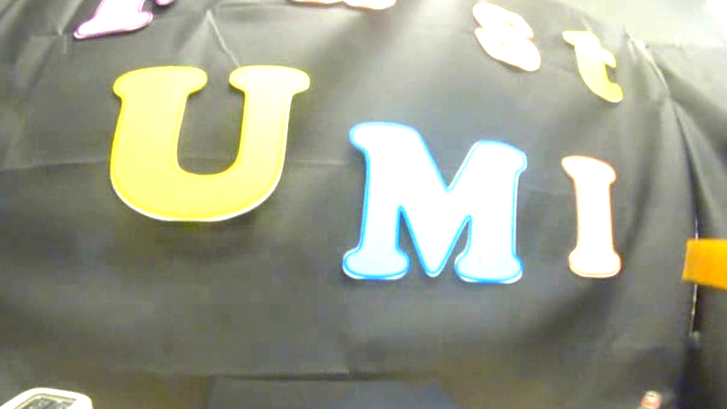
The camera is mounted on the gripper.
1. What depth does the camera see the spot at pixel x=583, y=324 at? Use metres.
0.744 metres
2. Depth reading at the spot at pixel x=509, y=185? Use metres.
0.729 metres
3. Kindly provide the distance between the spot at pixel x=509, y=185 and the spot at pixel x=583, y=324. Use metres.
0.399 metres
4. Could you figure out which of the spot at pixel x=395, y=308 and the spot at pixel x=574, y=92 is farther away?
The spot at pixel x=574, y=92
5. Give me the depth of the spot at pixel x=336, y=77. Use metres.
0.681 metres
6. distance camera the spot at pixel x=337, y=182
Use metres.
0.652 metres
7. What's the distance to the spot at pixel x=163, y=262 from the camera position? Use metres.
0.562 metres
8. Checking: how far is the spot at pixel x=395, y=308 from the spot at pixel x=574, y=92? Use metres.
0.729 metres
